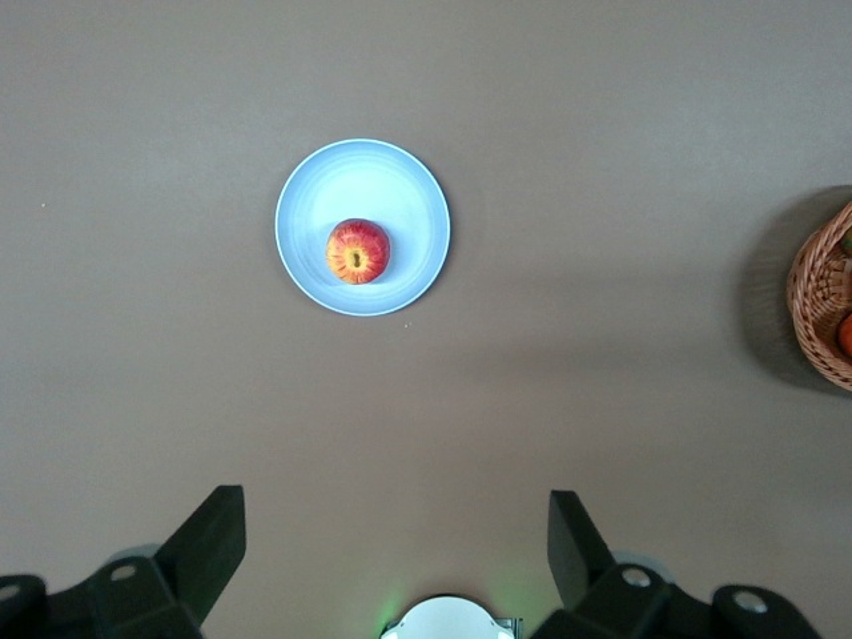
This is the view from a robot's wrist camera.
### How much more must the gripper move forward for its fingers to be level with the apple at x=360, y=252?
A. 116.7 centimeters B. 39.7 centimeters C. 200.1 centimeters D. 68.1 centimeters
B

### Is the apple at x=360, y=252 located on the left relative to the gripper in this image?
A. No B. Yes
B

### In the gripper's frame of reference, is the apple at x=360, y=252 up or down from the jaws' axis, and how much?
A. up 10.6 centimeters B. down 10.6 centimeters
A

